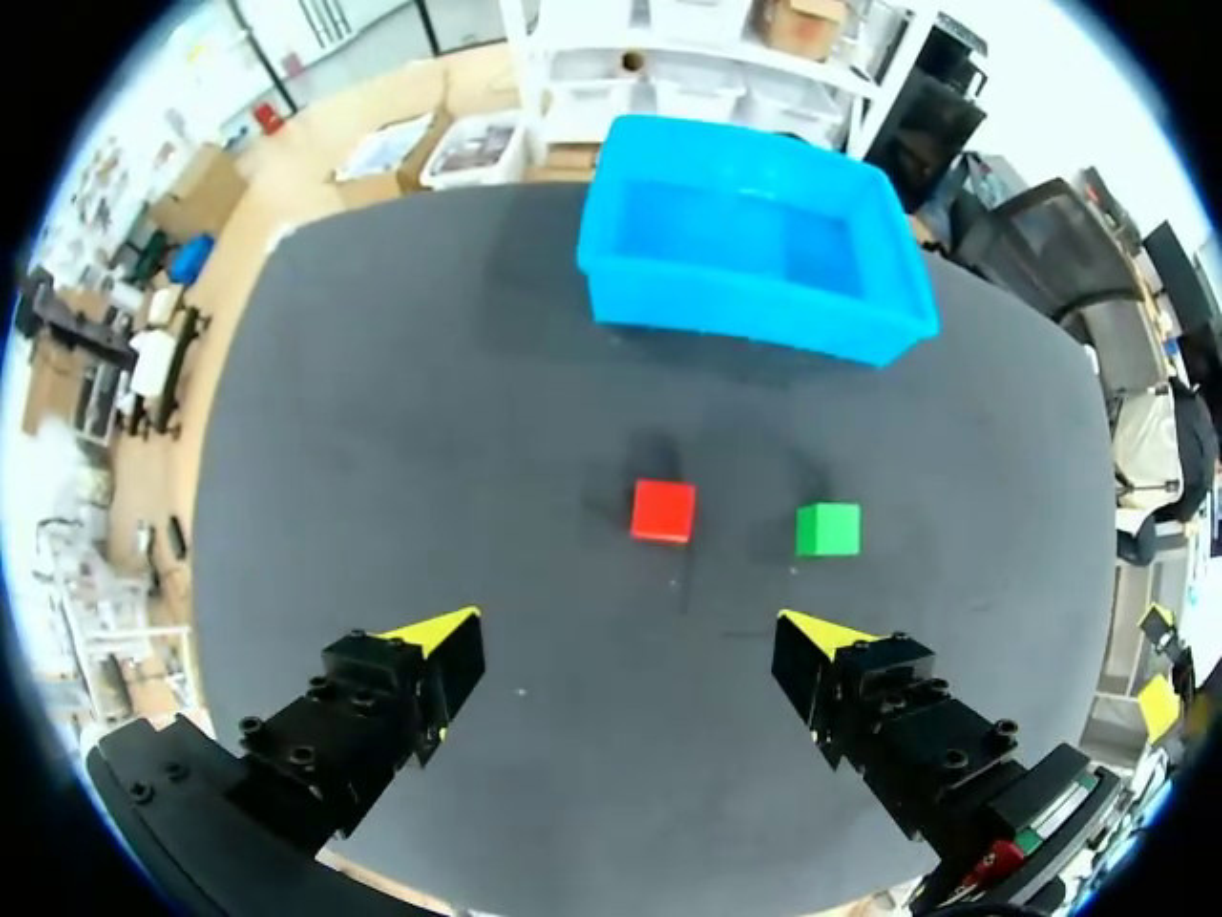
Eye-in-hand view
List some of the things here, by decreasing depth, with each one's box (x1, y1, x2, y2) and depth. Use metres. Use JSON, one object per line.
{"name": "cardboard box", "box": [544, 143, 601, 170], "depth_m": 1.134}
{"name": "white plastic bin", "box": [420, 109, 527, 189], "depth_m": 1.035}
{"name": "blue plastic bin", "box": [577, 117, 939, 367], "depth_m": 0.276}
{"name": "red cube", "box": [630, 480, 697, 544], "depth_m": 0.211}
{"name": "green cube", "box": [796, 502, 861, 558], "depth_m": 0.211}

